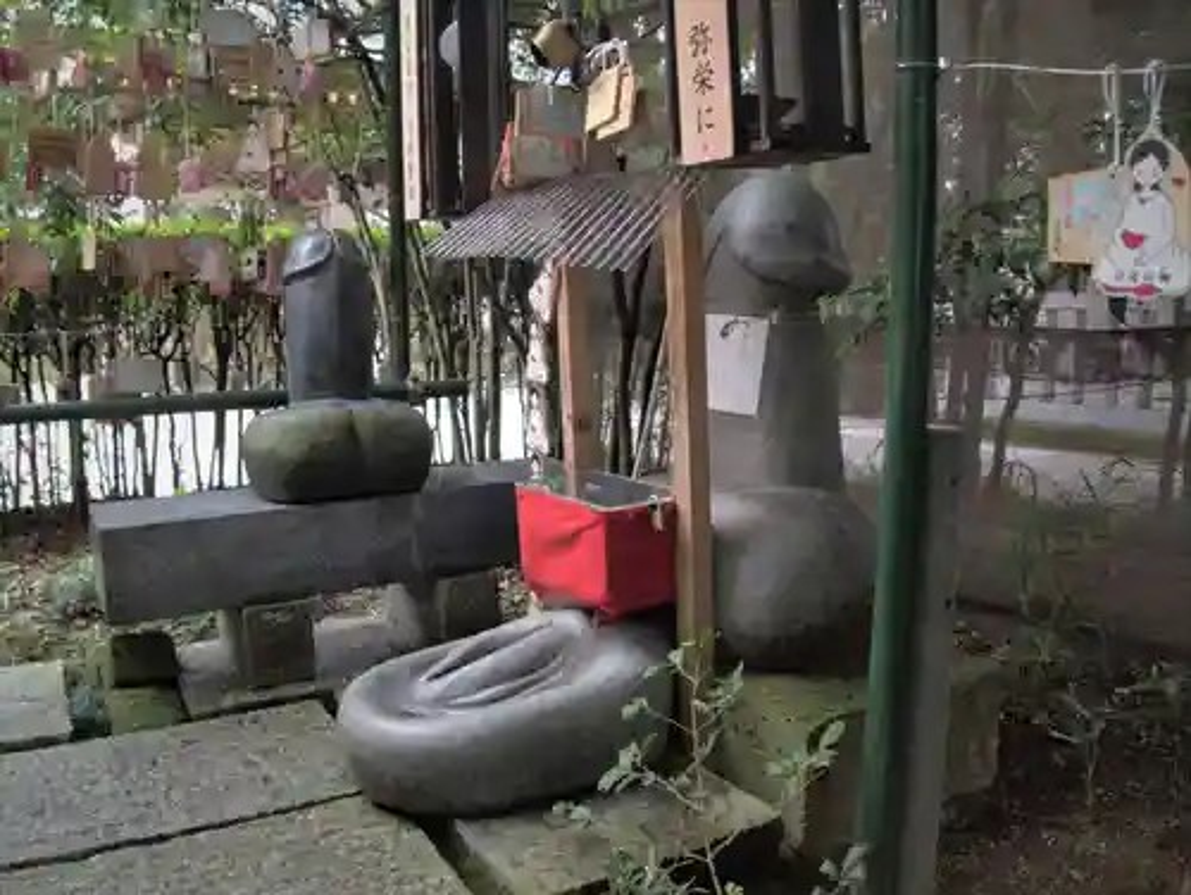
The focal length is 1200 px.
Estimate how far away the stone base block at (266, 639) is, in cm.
371.9
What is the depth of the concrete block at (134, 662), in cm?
382.0
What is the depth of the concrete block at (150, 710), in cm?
366.4
